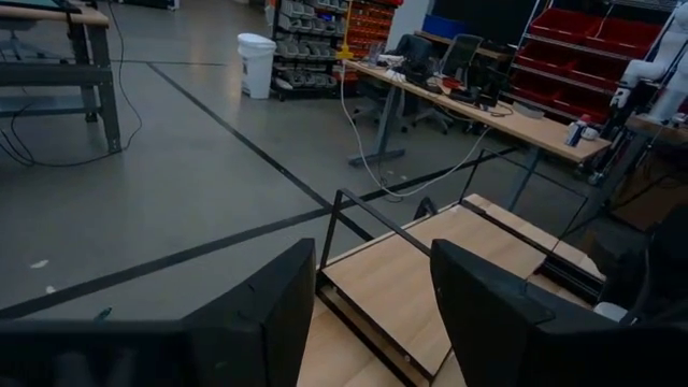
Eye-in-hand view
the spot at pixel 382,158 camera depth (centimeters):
345
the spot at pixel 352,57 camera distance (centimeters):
307
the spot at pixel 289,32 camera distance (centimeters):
439
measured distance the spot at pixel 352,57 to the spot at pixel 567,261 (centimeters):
276
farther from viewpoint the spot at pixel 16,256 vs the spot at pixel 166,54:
spot at pixel 166,54
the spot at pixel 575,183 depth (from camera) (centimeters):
374
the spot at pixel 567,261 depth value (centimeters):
70
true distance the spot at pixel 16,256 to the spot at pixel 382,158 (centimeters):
272
